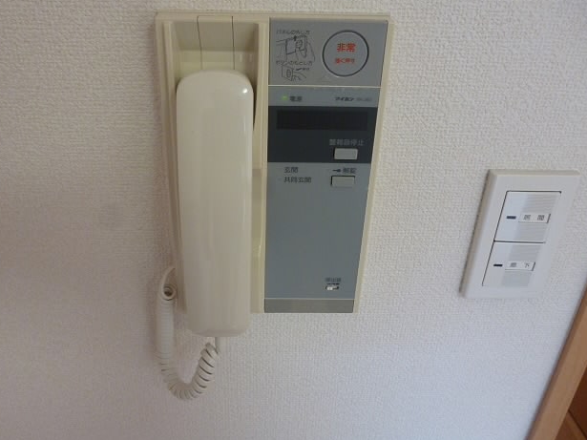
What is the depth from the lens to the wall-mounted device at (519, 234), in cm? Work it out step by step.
Edges: (534, 170), (503, 298)
True size parallel to the image plane ~ 10.7 cm
Size in pixels = sqrt((534 - 503)**2 + (298 - 170)**2) = 132 px
Focal length ~ 540 px
Depth = focal length * true size / size in pixels = 540 * 10.7 / 132 = 43.8 cm
